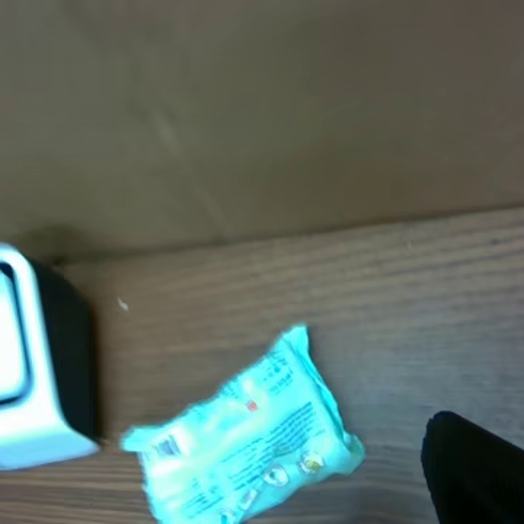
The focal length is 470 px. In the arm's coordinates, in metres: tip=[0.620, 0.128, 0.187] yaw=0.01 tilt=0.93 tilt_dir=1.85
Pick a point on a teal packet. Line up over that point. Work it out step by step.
Teal packet: at (256, 443)
Spot straight below the gripper: (312, 468)
Gap right in the image ≈ -0.028 m
Gap up in the image ≈ 0.013 m
Image right, in the arm's axes = (cos(yaw), sin(yaw)) = (cos(0.01), sin(0.01)) = (1.000, 0.010)
Image up, in the arm's axes = (-sin(yaw), cos(yaw)) = (-0.010, 1.000)
Move = gap right · image right + gap up · image up = -0.028 · (1.000, 0.010) + 0.013 · (-0.010, 1.000) = (-0.028, 0.013) m
Target = tip + move = (0.620, 0.128) + (-0.028, 0.013) = (0.592, 0.141) m
Distance to move = √((-0.028)² + 0.013²) = 0.031 m
Lined up before moving (within 0.02 m)? 0.031 ≥ 0.02, so no
